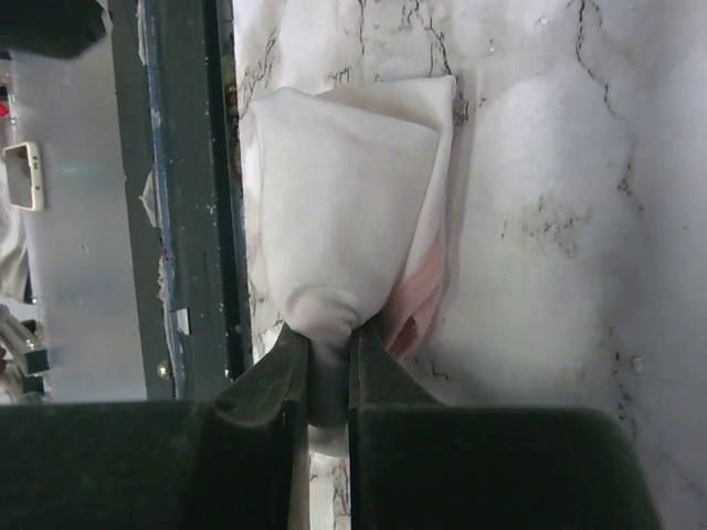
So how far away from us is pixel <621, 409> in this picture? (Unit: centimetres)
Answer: That's 9.8 cm.
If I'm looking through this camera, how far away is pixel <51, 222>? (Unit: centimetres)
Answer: Maybe 49.2 cm.
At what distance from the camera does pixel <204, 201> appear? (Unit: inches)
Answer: I'd estimate 9.2 in.
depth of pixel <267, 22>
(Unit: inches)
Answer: 6.9 in from the camera.
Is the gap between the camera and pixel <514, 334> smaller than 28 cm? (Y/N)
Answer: Y
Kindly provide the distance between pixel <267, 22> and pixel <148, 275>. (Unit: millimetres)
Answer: Roughly 189 mm in a straight line.
